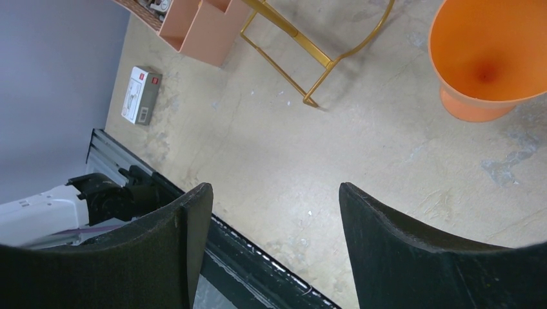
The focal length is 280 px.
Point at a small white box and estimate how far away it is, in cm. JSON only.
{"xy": [145, 80], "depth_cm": 55.3}
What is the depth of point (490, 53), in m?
0.238
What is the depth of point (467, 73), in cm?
25.1
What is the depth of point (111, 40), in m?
0.643
